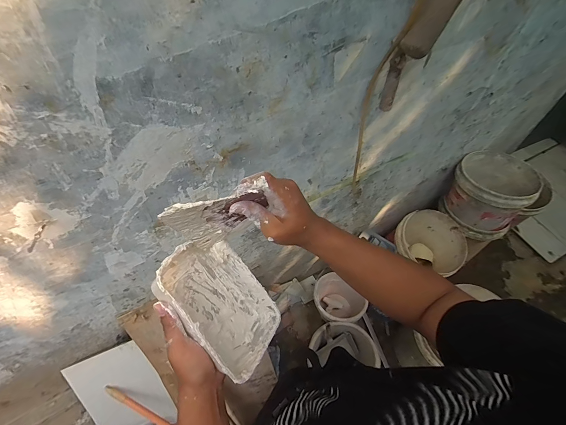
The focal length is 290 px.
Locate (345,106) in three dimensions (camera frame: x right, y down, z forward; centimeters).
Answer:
(15.5, -26.0, 70.7)

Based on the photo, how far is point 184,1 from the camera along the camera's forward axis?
1.255 ft

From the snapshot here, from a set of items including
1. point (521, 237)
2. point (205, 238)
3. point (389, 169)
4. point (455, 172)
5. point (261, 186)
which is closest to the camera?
point (261, 186)

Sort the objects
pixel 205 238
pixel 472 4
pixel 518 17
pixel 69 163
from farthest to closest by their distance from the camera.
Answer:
pixel 518 17 > pixel 472 4 > pixel 69 163 > pixel 205 238

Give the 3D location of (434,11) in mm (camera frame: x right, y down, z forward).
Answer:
(262, -347, 497)

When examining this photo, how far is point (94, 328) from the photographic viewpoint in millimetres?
905

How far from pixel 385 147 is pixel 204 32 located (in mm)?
700

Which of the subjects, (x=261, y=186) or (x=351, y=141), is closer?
(x=261, y=186)

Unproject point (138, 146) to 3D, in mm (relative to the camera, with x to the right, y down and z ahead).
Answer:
(-258, -117, 511)

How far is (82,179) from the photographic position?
0.51 meters

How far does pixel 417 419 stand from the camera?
25.4cm

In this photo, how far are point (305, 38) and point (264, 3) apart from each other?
105 millimetres

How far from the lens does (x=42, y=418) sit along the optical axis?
1.18m

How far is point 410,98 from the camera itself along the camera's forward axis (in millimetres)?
815

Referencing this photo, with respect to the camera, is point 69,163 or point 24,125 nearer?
point 24,125

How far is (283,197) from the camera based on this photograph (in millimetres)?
316

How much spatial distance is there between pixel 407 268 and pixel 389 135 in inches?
24.37

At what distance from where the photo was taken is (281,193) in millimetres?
313

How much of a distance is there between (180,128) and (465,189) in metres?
1.31

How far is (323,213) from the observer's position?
3.605 feet

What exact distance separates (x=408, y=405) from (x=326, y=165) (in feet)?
2.21

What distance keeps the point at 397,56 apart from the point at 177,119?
469mm

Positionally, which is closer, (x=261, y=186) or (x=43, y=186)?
(x=261, y=186)
